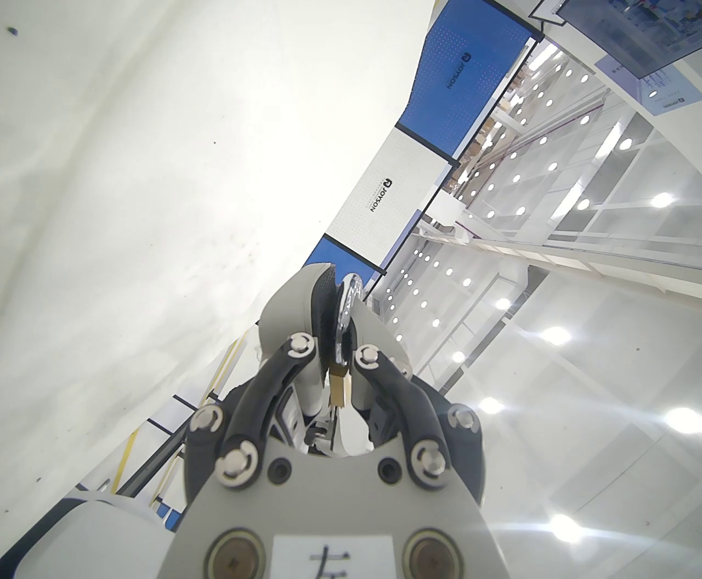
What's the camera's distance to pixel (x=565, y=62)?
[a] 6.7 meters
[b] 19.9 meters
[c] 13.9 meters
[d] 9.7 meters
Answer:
d
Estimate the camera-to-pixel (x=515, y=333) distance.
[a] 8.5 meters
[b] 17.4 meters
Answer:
a
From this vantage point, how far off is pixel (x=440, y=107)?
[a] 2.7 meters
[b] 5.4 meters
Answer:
a
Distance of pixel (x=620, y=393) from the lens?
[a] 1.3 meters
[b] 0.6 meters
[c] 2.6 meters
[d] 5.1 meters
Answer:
d
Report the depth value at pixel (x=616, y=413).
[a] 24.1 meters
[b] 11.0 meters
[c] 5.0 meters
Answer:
c
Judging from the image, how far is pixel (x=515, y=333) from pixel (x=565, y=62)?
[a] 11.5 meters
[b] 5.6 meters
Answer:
a
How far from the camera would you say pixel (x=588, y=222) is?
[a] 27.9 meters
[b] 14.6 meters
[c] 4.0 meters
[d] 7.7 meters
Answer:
d
